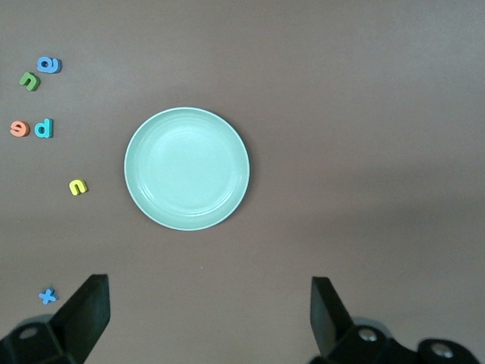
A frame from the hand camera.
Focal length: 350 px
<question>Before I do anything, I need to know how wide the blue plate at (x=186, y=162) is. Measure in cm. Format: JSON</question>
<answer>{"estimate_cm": 19.8}</answer>
